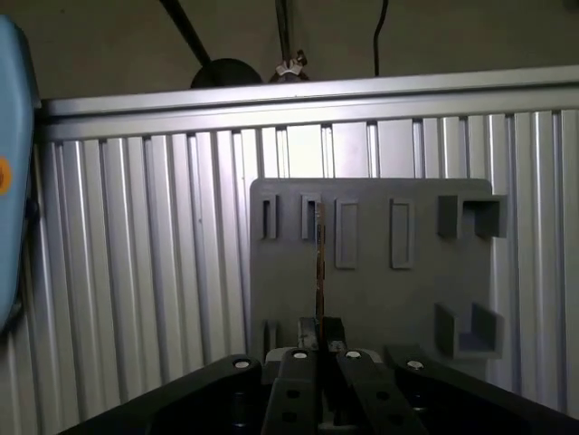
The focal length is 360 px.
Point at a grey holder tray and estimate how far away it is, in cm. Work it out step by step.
Pixel: (409, 240)
Opposite edges: (252, 276), (489, 278)
Apparent size = sqrt((489 - 252)**2 + (278 - 276)**2) = 237 px
Physical size ~ 20.5 cm
Depth = focal length * physical size / apparent size = 360 * 20.5 / 237 = 31.1 cm
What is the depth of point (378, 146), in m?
0.31
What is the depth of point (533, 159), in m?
0.31
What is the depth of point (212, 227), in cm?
31.7
